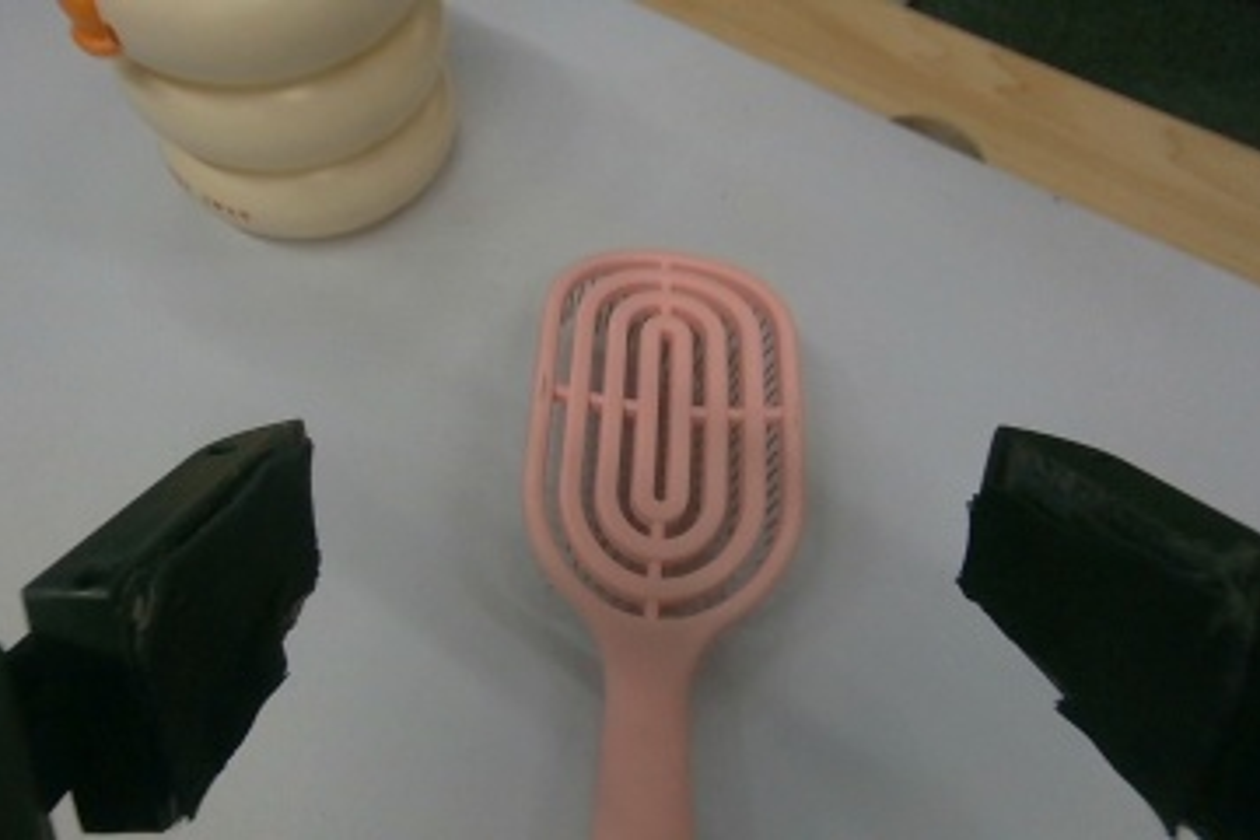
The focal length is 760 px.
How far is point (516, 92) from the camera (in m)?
0.299
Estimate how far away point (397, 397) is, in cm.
24.1
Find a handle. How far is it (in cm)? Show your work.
Location: (642, 796)
Edges: (603, 747), (687, 753)
Span in the image = sqrt((687 - 603)**2 + (753 - 747)**2) = 84 px
Actual span ~ 2.0 cm
Distance from the camera = focal length * actual span / span in the image = 760 * 2.0 / 84 = 18.1 cm
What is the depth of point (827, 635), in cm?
21.2
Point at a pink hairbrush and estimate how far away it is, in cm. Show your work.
Location: (663, 495)
Edges: (537, 546), (792, 546)
Span in the image = 792 - 537 = 255 px
Actual span ~ 6.4 cm
Distance from the camera = focal length * actual span / span in the image = 760 * 6.4 / 255 = 19.1 cm
